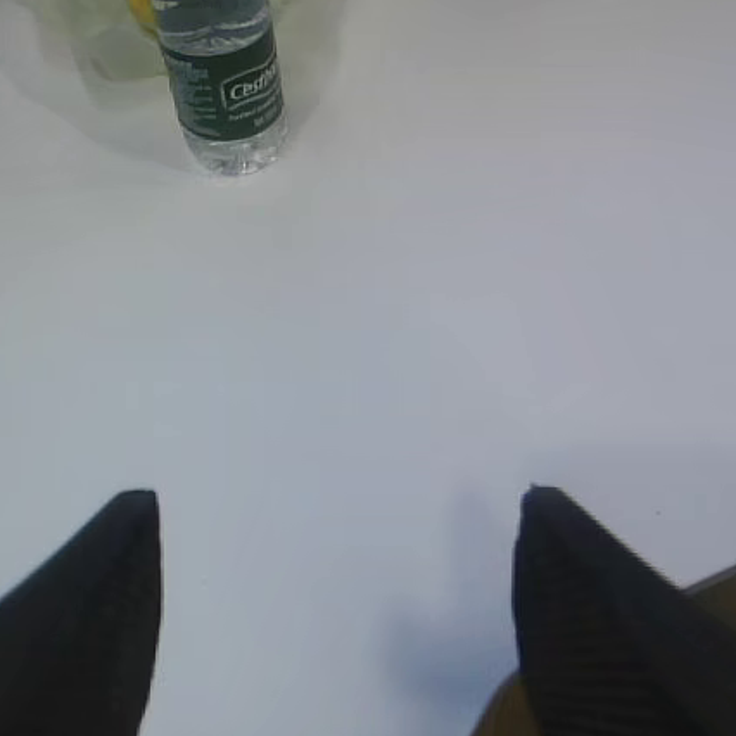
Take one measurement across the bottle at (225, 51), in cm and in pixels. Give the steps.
Actual size ≈ 5.6 cm
Edges: (166, 62), (273, 43)
Size in pixels = sqrt((273 - 166)^2 + (62 - 43)^2) = 109 px
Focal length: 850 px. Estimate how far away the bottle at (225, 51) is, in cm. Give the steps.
Depth = focal length * actual size / size in pixels = 850 * 5.6 / 109 = 43.7 cm
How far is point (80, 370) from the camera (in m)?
0.421
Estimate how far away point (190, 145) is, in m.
0.495
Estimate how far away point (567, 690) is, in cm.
9.7
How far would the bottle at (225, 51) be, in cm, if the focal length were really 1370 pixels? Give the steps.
Depth = focal length * actual size / size in pixels = 1370 * 5.6 / 109 = 70.4 cm
